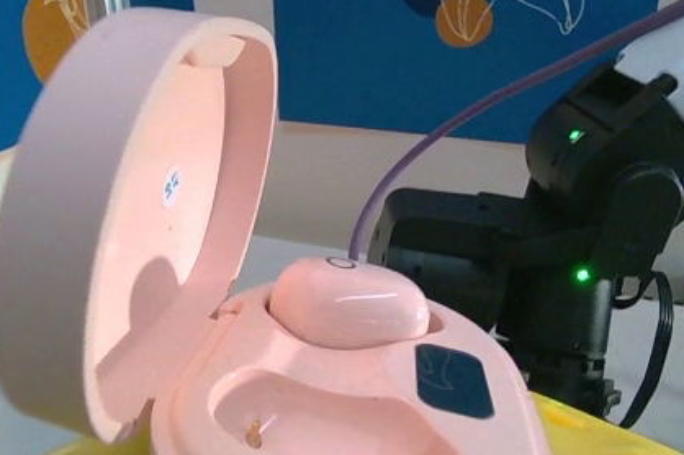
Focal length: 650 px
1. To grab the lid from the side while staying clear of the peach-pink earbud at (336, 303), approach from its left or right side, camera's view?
left
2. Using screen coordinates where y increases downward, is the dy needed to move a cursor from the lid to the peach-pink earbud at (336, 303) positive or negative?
positive
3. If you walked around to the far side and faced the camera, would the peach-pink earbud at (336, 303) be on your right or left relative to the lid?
left
